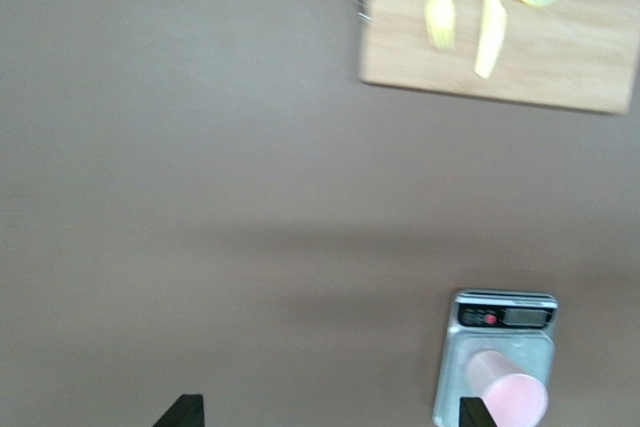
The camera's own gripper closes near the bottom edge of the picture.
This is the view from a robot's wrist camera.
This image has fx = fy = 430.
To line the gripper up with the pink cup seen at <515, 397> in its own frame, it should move 185 millimetres to the right and 141 millimetres down.
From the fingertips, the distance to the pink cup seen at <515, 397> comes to 390 millimetres.
